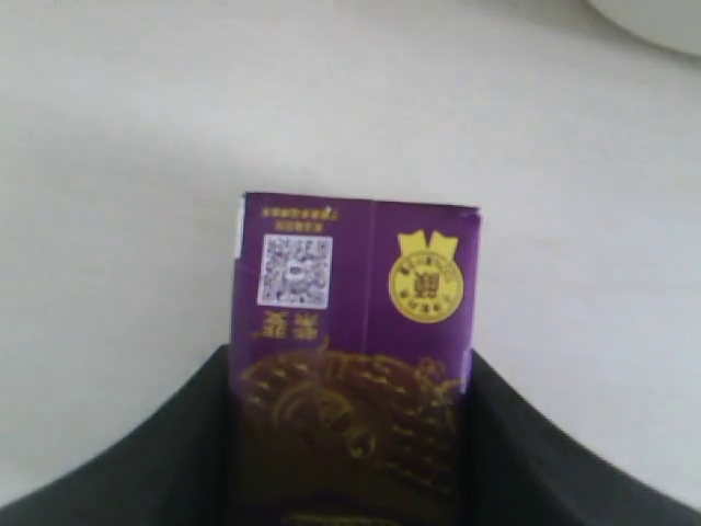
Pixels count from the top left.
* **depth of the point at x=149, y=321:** 142 millimeters.
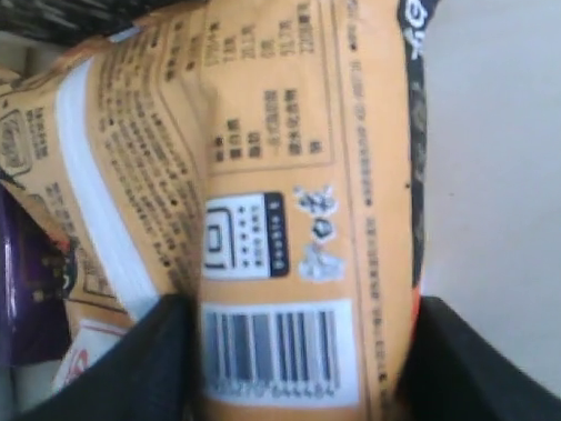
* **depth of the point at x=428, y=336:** 104 millimeters.
